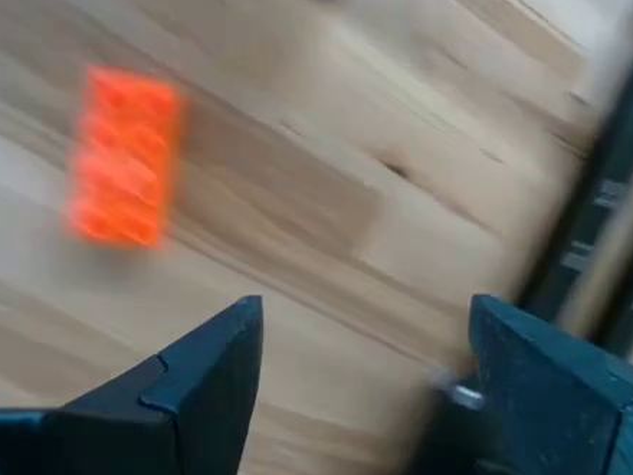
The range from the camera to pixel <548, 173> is 0.251 metres.
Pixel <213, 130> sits 0.209 metres from the camera.
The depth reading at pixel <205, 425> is 0.071 metres.
